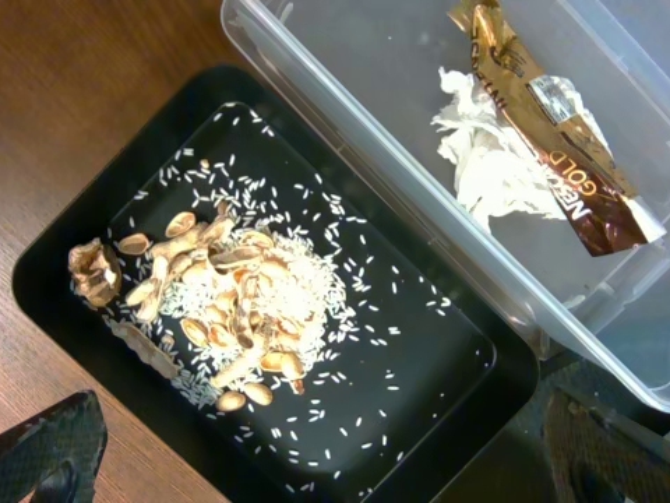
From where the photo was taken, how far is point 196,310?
0.952ft

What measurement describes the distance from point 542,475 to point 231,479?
0.683 ft

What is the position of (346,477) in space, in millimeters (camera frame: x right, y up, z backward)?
(8, -150, -300)

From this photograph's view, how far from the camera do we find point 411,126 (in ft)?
0.982

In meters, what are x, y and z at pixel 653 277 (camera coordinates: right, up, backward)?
(0.212, -0.017, -0.301)

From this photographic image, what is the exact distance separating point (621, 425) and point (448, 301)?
230mm

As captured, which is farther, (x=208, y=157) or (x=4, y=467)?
(x=208, y=157)

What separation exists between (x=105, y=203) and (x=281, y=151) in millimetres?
113

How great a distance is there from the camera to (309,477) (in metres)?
0.299

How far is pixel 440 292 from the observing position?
0.989 feet

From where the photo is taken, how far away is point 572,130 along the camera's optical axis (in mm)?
255

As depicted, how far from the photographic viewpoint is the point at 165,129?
0.890 ft

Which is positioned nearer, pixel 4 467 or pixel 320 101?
pixel 4 467

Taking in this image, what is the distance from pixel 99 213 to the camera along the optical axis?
27.5 cm

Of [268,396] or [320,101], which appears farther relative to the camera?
[268,396]

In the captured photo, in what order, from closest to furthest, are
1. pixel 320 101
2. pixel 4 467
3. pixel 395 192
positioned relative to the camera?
pixel 4 467 → pixel 320 101 → pixel 395 192

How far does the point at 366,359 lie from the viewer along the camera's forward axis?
0.984 ft

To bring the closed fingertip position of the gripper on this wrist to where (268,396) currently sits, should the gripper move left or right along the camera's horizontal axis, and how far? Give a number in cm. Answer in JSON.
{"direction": "left", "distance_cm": 4.1}

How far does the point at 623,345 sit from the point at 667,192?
117 millimetres

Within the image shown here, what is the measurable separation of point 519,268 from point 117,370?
237 mm

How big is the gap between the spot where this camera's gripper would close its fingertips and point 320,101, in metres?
0.196

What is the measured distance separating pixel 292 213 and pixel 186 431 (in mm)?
152

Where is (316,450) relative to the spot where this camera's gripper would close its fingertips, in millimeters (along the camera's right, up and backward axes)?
(-10, -98, -204)

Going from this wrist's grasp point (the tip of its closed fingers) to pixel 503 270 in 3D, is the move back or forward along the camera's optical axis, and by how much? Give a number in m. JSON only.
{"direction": "forward", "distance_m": 0.126}

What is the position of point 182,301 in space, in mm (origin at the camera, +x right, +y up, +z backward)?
(-98, -32, -289)

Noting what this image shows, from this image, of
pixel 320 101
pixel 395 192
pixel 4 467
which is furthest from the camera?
pixel 395 192

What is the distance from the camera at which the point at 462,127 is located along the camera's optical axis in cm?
27.7
